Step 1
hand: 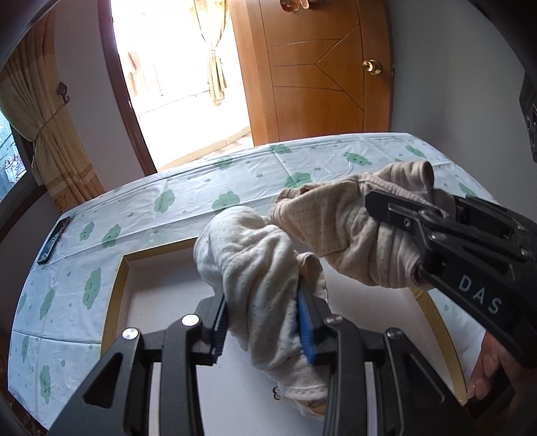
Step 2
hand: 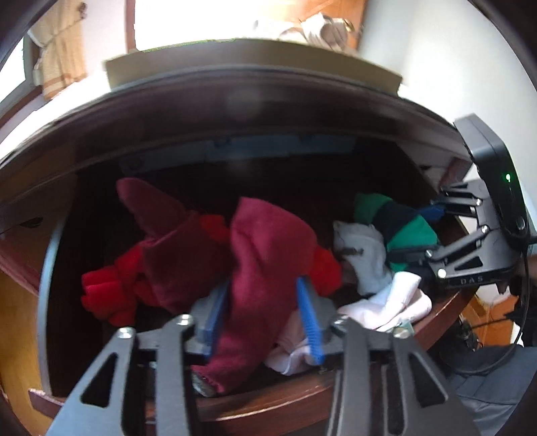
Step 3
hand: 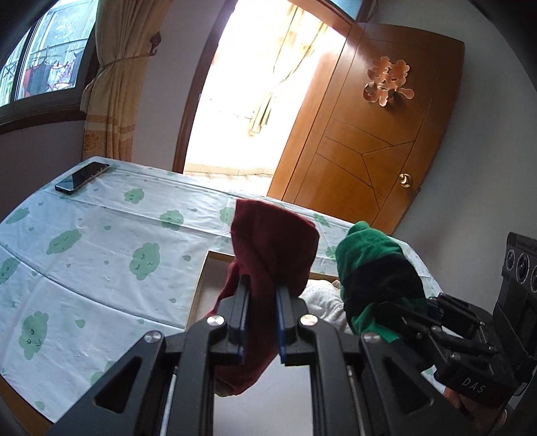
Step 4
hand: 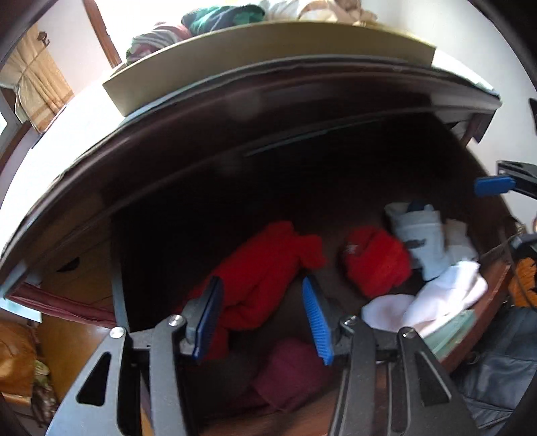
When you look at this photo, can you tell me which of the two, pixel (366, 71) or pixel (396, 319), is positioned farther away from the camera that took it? Pixel (396, 319) is the farther one.
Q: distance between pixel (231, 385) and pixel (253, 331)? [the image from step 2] 4.6 cm or so.
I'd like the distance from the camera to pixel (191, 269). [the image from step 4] The depth is 16.3 cm.
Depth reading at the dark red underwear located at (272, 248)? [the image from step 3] Roughly 10.9 cm from the viewpoint.
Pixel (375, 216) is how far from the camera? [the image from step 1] It's 11.6 cm away.
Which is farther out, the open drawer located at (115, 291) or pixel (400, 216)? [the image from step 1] The open drawer located at (115, 291), it's more distant.
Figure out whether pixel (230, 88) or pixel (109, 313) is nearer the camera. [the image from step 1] Pixel (109, 313), it seems.
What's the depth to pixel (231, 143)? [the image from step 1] 245.6 cm or so.
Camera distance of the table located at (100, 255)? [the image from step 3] Roughly 19.9 cm from the viewpoint.
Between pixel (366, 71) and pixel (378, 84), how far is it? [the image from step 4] They're about 1.7 cm apart.
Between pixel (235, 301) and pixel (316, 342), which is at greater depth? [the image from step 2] It's pixel (235, 301).
